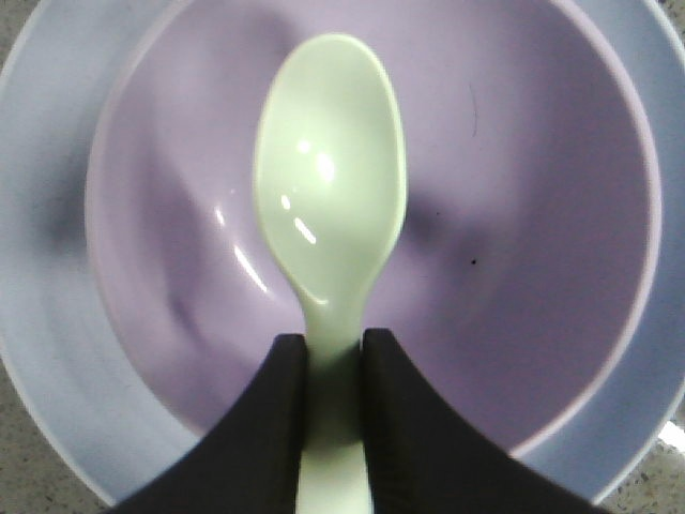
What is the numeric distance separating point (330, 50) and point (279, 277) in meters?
0.087

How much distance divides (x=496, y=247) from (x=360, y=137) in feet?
0.234

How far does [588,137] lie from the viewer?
0.437 ft

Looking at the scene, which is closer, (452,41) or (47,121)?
(452,41)

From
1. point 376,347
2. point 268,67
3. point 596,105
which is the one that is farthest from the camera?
point 268,67

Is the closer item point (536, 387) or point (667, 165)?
point (536, 387)

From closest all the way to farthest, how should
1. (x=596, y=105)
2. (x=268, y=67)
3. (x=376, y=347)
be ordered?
(x=376, y=347), (x=596, y=105), (x=268, y=67)

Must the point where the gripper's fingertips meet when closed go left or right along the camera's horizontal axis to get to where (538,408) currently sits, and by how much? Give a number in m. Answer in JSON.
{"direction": "right", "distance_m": 0.050}

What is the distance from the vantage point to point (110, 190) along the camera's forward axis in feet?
0.451

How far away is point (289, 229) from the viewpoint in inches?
4.60

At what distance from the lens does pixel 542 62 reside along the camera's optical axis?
13.6cm

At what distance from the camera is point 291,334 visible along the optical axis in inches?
4.53

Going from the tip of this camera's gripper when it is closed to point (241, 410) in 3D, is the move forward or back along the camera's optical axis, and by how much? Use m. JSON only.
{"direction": "back", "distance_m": 0.036}

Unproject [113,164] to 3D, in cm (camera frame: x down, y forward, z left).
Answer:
(-1.8, 13.6, 5.6)

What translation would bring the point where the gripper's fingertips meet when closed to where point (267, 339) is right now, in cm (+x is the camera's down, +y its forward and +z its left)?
(0.3, 4.7, 2.1)

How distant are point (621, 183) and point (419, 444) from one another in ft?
0.288

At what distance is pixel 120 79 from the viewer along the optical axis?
0.430 feet

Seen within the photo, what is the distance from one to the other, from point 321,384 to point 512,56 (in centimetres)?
9.8

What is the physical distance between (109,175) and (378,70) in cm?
7.4

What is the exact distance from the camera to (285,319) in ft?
0.565

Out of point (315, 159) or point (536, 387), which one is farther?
point (536, 387)

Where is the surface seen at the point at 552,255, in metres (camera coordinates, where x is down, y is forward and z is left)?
(0.005, 0.146, -0.060)

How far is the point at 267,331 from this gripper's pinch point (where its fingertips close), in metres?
0.052

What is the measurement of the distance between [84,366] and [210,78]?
0.350 feet

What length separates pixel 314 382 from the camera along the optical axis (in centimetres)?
11.2

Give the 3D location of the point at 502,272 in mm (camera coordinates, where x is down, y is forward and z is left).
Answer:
(11, 162, -52)

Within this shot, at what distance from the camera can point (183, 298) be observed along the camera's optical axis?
0.154 metres
